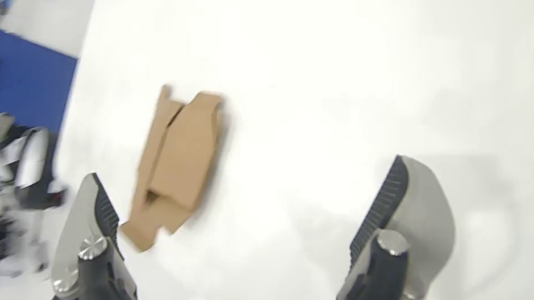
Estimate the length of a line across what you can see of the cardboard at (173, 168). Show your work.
True span ≈ 20.8 cm
Edges: (151, 246), (195, 96)
Span in the image = √((195 − 151)² + (246 − 96)²) = 156 px
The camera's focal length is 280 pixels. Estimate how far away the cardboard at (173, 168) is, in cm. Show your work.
Depth = focal length × true span / span in the image = 280 × 20.8 / 156 = 37.3 cm
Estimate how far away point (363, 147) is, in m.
0.216
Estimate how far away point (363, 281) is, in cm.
7.3
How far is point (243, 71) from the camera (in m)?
0.315
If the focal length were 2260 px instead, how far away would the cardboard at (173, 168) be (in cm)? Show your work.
Depth = focal length × true span / span in the image = 2260 × 20.8 / 156 = 301.3 cm
